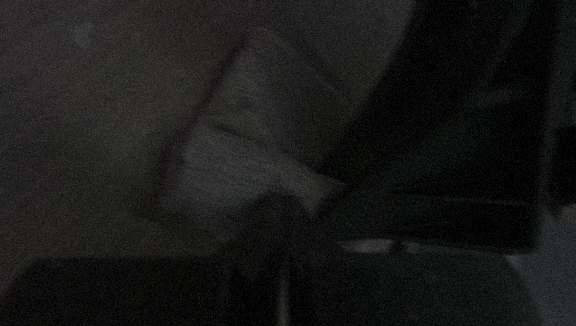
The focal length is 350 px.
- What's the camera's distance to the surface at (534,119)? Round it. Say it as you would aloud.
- ten centimetres
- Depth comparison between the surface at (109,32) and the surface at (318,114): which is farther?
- the surface at (318,114)
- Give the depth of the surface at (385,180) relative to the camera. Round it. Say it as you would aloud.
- thirteen centimetres
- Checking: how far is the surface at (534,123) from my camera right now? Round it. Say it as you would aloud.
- ten centimetres
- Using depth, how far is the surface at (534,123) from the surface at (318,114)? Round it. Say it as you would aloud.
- ten centimetres
